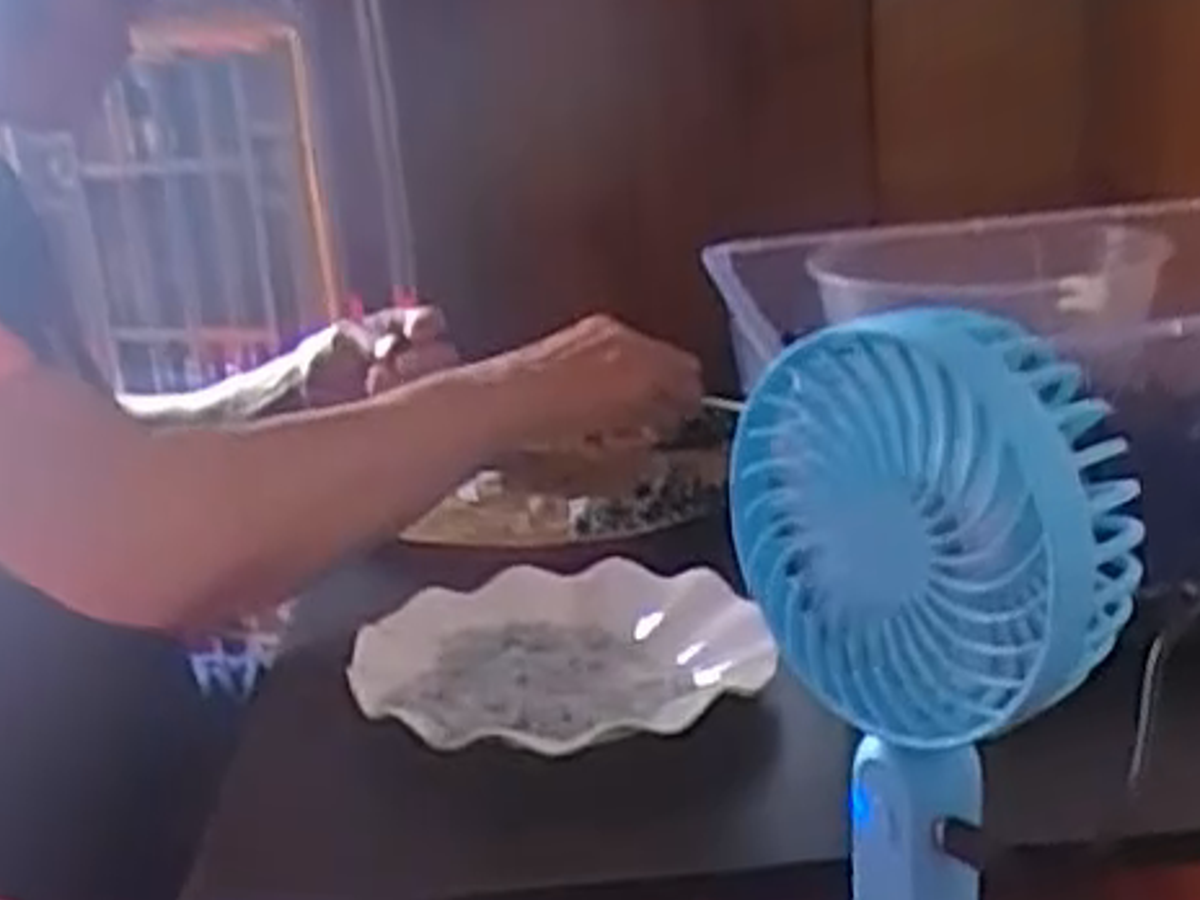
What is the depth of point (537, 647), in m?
0.708
